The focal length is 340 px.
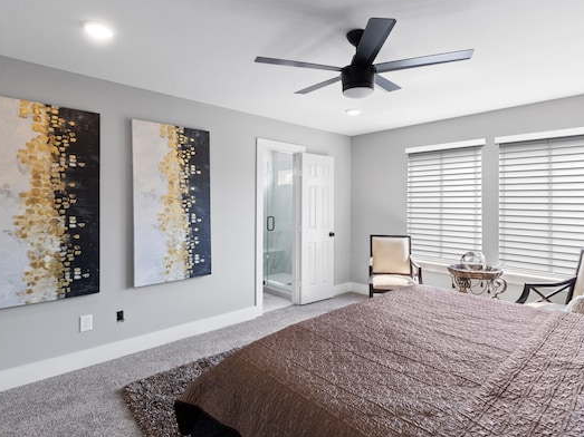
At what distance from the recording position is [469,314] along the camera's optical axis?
6.77ft

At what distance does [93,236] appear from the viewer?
2889mm

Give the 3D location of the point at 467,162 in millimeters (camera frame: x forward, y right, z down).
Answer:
(4144, 2165, -697)

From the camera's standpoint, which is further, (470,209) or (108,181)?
(470,209)

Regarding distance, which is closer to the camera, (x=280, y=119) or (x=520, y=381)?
(x=520, y=381)

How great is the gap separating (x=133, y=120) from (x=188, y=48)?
41.2 inches

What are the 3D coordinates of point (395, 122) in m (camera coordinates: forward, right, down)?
(4.42, 1.37, -1.27)

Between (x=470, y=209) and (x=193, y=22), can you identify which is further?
(x=470, y=209)

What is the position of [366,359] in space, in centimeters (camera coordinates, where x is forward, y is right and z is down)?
(148, 33, 62)

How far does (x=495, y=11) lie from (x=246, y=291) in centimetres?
347

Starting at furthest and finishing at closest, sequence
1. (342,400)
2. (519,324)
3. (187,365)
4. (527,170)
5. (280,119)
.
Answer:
(280,119), (527,170), (187,365), (519,324), (342,400)

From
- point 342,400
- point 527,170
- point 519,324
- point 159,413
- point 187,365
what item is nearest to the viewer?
point 342,400

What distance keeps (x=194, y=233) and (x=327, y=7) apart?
96.1 inches

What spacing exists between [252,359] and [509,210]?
141 inches

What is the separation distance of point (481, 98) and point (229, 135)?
8.94 ft

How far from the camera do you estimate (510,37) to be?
2218 millimetres

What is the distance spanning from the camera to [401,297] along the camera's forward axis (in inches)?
96.1

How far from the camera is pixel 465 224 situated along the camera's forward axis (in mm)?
4186

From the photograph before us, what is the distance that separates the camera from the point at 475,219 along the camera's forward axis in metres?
4.09

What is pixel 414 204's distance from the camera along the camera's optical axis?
4672 millimetres

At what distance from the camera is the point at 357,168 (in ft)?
17.5

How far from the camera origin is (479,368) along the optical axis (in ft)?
4.56

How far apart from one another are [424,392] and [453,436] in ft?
0.77
